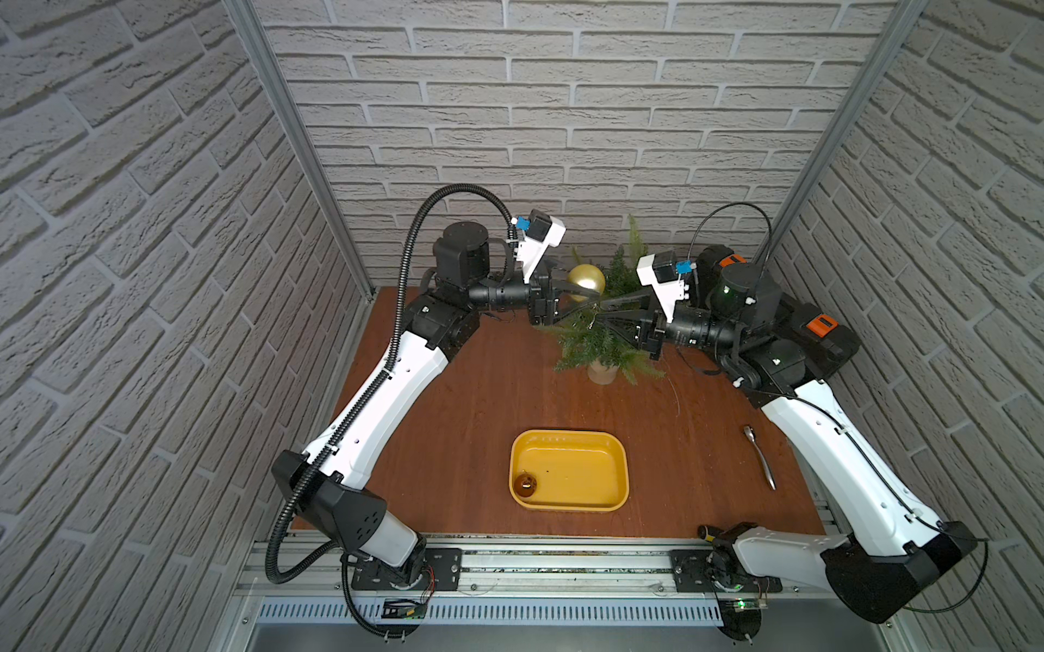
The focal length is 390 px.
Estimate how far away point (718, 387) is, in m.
1.021
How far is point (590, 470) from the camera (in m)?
0.879
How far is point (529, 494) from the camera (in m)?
0.825
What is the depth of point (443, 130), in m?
0.893
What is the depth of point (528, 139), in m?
0.908
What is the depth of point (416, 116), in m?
0.872
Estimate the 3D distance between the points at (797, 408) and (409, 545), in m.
0.596
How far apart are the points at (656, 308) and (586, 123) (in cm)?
54.7
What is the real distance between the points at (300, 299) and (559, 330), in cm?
61.0
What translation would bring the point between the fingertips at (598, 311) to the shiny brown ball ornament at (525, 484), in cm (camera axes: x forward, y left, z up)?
22.2, 11.7, -35.1
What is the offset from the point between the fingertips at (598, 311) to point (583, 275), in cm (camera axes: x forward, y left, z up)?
-2.3, 2.6, 5.2
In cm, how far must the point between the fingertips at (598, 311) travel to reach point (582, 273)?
6.5
